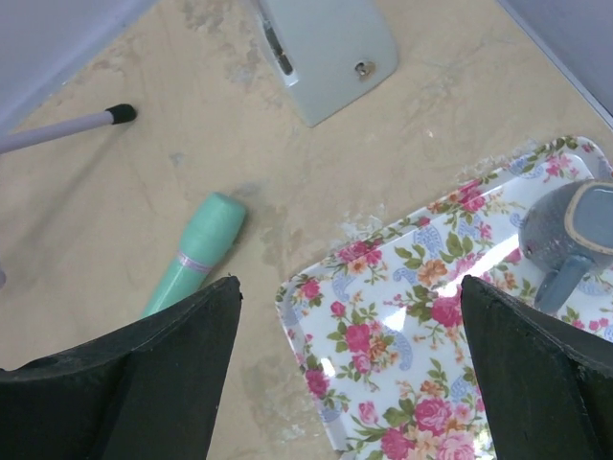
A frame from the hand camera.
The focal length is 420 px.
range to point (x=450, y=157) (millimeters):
350
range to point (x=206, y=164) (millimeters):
440
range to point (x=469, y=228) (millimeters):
334
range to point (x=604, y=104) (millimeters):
348
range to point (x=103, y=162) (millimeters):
489
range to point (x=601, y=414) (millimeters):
62
